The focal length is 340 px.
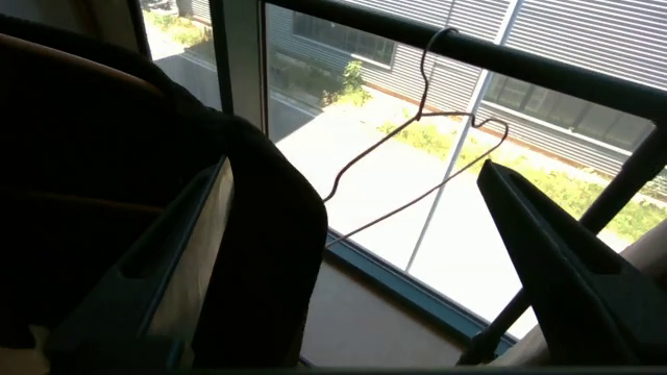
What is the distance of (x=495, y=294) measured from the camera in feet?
4.068

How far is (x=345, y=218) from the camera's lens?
1.509m

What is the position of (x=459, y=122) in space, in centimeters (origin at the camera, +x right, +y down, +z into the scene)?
(36.5, -19.1, 96.8)

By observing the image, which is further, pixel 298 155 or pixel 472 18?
pixel 298 155

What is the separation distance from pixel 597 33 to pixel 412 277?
104.9cm

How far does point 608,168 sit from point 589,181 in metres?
0.054

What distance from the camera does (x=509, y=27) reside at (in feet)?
2.504

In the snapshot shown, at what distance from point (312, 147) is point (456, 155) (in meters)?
0.598

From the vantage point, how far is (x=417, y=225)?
1.286 m

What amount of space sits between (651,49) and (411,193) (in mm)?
722

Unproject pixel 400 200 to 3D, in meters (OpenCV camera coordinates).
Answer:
(0.257, 0.044, 1.267)

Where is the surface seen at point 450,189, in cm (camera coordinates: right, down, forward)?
(39.0, 0.1, 111.1)

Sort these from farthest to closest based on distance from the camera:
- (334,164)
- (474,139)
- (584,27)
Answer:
(334,164), (474,139), (584,27)

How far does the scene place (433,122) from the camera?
1011 mm

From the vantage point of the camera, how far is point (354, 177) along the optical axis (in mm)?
1345

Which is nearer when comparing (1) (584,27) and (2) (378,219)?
(1) (584,27)

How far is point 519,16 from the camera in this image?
73.8 centimetres

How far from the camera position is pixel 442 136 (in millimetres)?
1022

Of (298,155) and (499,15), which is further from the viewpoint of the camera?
(298,155)

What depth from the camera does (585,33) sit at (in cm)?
69.2

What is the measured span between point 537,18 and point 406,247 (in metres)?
0.910

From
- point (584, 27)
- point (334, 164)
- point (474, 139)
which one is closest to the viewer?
point (584, 27)

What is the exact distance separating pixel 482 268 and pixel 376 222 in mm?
430
